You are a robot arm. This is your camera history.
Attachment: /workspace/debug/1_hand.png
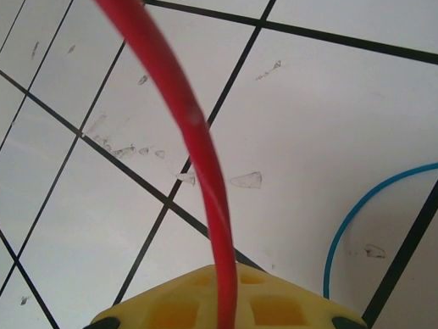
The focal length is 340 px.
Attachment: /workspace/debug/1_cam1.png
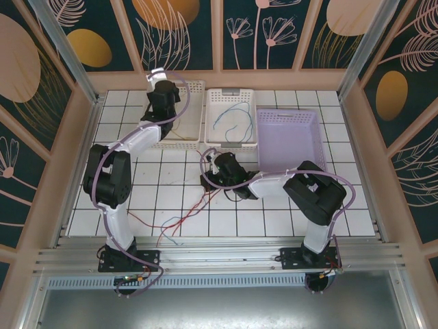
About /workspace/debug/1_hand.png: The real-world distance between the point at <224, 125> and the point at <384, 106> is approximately 70 millimetres.
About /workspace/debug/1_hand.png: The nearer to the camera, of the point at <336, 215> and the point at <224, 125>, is the point at <336, 215>.
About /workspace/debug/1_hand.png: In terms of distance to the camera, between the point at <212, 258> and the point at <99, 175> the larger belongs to the point at <99, 175>.
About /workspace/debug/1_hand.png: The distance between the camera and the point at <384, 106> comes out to 123 millimetres.
